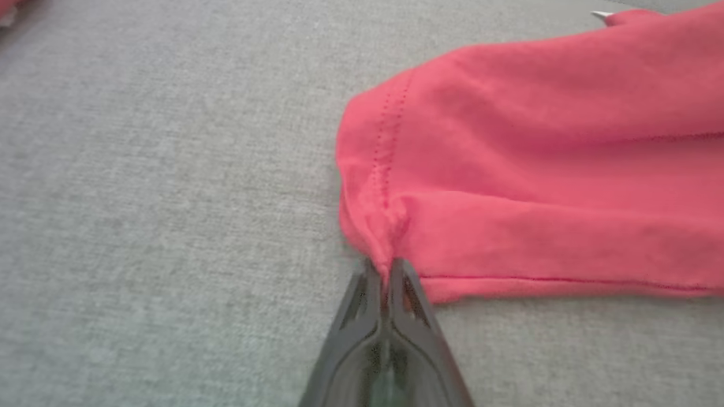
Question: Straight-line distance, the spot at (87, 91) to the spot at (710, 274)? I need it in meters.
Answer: approximately 0.216 meters

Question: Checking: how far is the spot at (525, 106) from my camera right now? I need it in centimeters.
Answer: approximately 13.1 centimeters

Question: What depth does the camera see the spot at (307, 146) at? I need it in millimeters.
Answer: approximately 134 millimeters

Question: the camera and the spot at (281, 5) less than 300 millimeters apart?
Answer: yes

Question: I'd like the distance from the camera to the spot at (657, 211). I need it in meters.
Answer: approximately 0.123 meters

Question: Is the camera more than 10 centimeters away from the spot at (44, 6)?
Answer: yes

